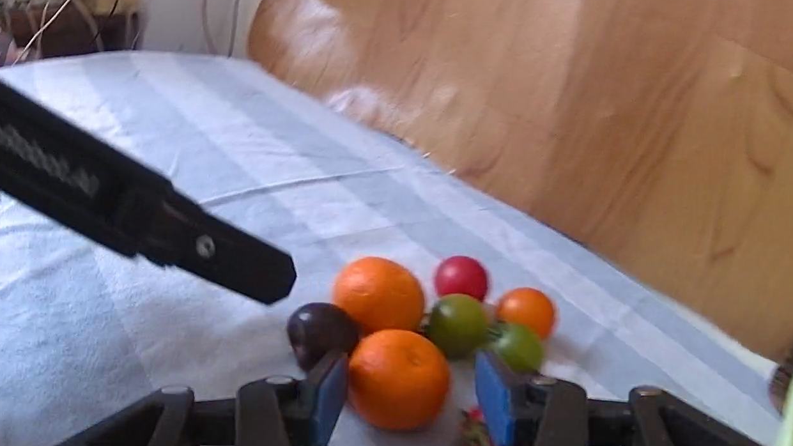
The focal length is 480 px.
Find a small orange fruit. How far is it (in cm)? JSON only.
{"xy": [397, 372], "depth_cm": 15.4}
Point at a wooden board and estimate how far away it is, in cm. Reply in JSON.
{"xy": [664, 46], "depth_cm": 32.6}
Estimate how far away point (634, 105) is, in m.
0.355
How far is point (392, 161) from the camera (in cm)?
42.4
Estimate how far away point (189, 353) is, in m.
0.167
